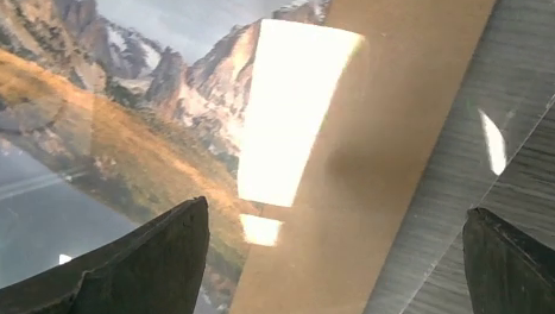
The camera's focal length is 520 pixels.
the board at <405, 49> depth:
15.6 cm
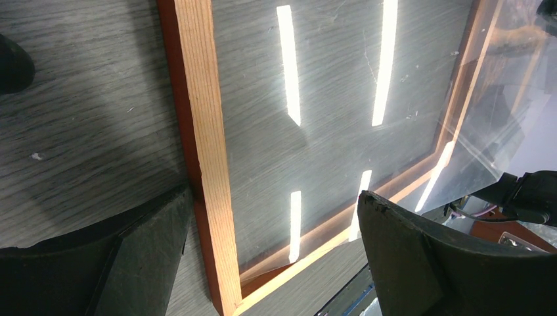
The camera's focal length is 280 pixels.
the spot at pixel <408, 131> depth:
30.1 cm
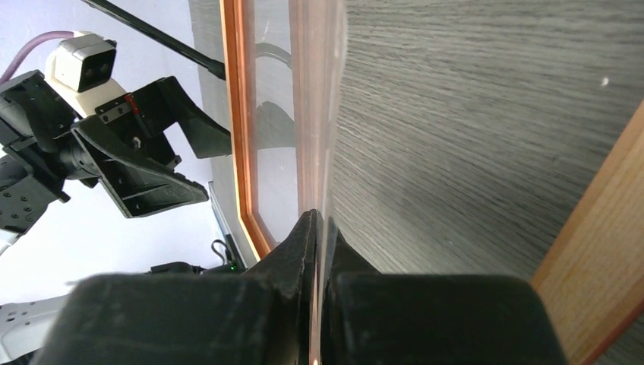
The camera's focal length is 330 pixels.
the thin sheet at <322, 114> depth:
20.0 cm
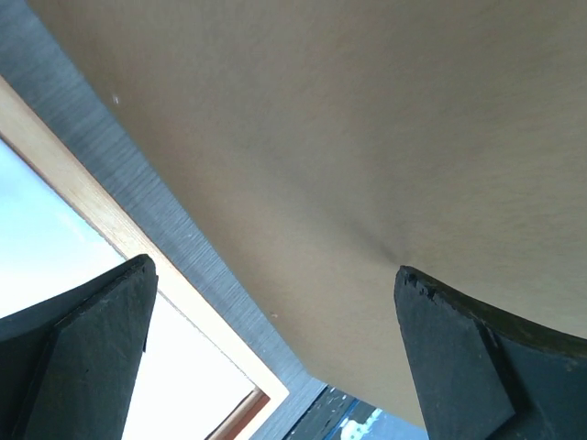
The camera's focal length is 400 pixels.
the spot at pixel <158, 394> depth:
25.9 cm
